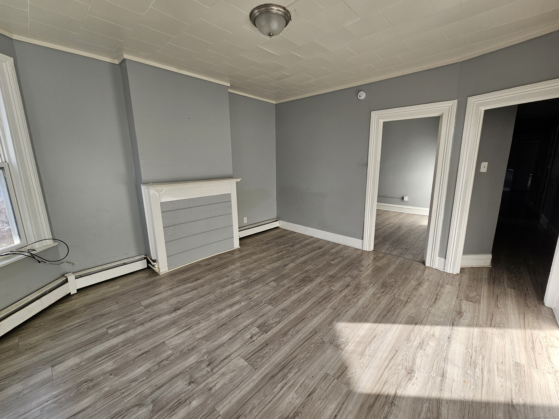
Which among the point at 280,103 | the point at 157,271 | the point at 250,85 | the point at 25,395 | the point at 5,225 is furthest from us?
the point at 280,103

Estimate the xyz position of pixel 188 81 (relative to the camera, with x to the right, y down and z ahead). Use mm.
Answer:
(-1214, -1713, 2990)

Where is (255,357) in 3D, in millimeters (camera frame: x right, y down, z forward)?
(-181, 1119, 1691)

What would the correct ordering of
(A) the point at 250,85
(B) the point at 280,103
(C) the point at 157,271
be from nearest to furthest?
1. (C) the point at 157,271
2. (A) the point at 250,85
3. (B) the point at 280,103

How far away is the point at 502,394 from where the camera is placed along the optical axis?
4.57 feet

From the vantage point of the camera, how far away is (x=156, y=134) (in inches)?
110

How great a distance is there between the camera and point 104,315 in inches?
85.2

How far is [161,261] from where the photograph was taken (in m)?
2.91

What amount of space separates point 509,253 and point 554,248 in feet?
3.51

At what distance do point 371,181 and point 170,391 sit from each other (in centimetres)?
334

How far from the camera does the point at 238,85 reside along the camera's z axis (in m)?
3.53

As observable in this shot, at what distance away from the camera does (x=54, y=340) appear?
187 centimetres

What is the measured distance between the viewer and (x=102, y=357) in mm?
1699

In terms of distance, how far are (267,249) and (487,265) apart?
3.09 metres

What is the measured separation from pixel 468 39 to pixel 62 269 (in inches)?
189

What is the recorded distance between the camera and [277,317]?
2.13 meters

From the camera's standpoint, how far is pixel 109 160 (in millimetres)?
2670

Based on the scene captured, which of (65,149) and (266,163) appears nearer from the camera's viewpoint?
(65,149)

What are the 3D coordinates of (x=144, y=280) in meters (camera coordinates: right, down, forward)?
(-1.67, 0.89, 2.78)

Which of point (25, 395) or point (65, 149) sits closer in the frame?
point (25, 395)

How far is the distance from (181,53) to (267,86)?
4.71 ft

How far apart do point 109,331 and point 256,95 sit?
393 cm

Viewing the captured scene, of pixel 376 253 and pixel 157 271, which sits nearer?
pixel 157 271
